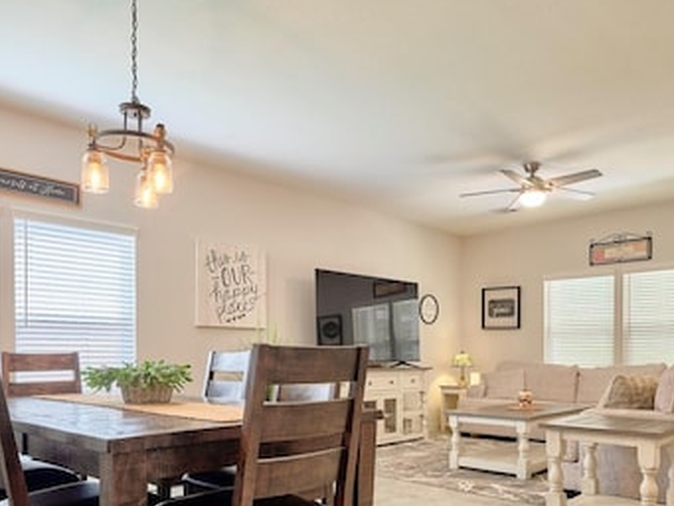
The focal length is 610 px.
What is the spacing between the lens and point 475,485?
4.22 metres

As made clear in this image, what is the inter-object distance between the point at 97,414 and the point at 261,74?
2.23 meters

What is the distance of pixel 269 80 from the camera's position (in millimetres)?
3791

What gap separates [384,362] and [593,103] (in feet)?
11.5

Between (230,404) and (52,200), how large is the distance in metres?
2.48

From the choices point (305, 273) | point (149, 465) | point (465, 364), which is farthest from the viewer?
point (465, 364)

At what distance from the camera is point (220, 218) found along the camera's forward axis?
542cm

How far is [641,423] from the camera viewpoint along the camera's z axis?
3256mm

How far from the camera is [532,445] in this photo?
535cm

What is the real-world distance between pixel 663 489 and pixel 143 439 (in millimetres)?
3292

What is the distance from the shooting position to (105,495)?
161 centimetres

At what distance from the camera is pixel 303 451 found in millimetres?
1833

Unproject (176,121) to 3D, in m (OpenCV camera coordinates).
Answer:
(-1.10, -0.88, 4.44)

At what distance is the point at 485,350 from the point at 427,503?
14.3 ft

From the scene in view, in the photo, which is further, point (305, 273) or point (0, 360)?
point (305, 273)

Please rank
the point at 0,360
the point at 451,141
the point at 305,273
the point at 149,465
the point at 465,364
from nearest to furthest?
the point at 149,465 → the point at 0,360 → the point at 451,141 → the point at 305,273 → the point at 465,364

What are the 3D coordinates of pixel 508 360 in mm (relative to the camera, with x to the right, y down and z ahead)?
(2171, 1370, 7518)

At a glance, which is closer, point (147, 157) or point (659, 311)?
point (147, 157)

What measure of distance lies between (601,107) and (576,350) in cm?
379

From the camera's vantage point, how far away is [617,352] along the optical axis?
673 cm

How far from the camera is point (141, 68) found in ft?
12.0

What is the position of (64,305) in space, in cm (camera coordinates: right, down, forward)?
(-193, 39, 441)

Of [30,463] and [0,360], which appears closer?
[30,463]
